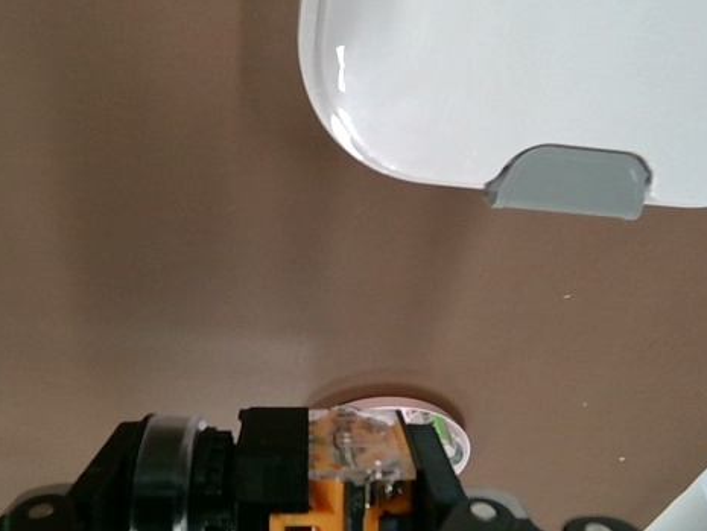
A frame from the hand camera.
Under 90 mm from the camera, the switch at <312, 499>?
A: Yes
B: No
B: No
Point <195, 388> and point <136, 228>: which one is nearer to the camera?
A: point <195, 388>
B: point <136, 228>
B: point <136, 228>
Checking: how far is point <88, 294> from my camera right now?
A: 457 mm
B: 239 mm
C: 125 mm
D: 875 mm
A: 457 mm
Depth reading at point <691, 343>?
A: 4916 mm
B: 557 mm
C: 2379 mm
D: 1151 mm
B: 557 mm
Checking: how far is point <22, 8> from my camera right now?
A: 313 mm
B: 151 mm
A: 313 mm
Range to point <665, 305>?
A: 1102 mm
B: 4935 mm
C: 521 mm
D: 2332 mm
C: 521 mm
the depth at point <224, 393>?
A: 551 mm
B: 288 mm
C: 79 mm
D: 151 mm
A: 551 mm
